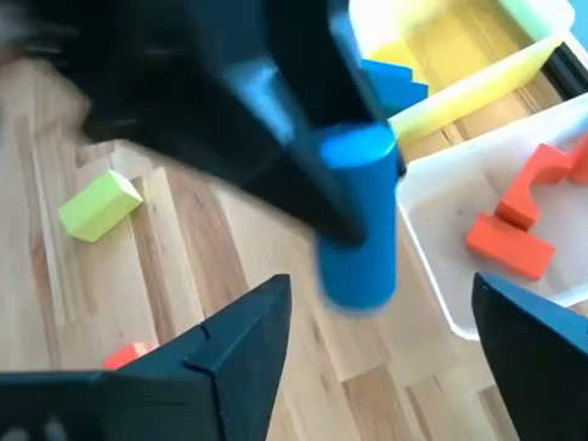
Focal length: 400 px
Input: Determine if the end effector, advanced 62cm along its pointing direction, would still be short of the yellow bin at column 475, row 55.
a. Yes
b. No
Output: b
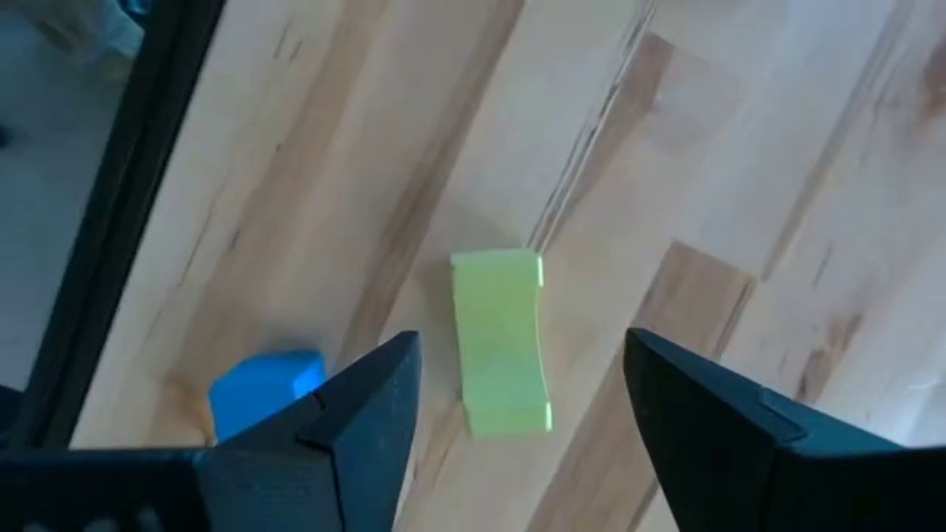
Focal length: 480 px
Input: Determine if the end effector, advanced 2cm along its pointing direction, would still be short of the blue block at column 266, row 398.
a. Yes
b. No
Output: a
